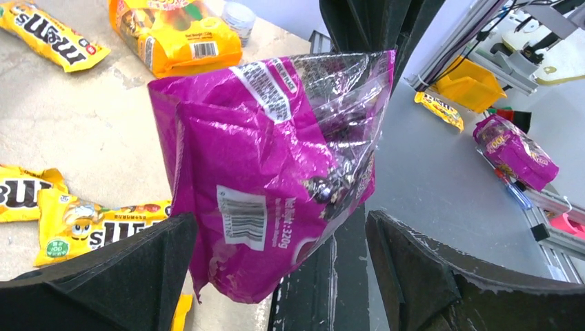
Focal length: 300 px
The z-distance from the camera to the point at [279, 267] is 15.8cm.
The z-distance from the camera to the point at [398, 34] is 15.3cm.
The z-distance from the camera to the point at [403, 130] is 61.1cm.
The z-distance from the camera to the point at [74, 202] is 25.6cm.
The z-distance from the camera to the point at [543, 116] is 235.6cm.
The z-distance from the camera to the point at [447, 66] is 70.0cm.
